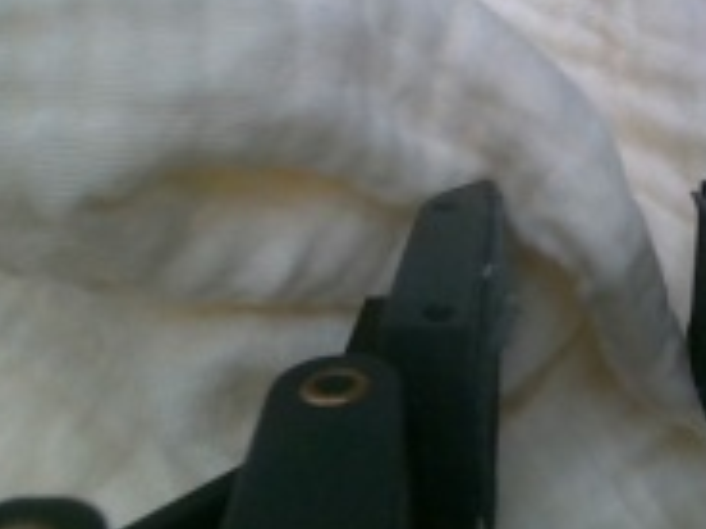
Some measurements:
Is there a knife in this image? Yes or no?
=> No.
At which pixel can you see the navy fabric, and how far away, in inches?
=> Navy fabric not visible.
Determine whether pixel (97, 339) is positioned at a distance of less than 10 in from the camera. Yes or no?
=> Yes.
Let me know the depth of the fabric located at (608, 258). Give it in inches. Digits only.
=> 3.6
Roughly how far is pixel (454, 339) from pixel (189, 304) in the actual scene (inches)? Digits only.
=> 1.5
